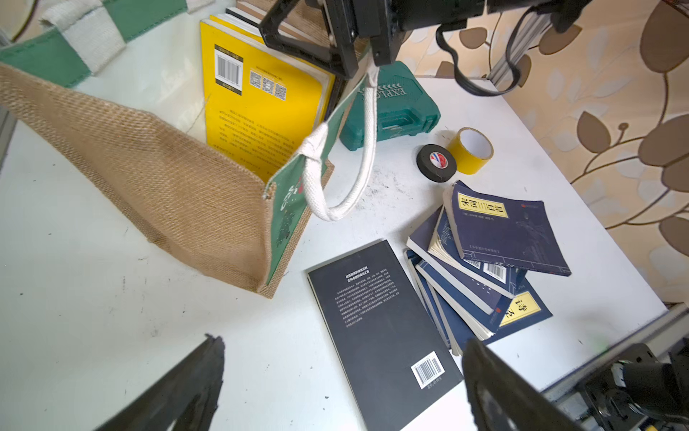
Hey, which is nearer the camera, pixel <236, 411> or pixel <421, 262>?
pixel <236, 411>
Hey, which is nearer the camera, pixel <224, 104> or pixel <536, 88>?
pixel <224, 104>
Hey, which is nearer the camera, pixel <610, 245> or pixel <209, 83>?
pixel <209, 83>
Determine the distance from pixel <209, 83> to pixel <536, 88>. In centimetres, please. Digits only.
88.4
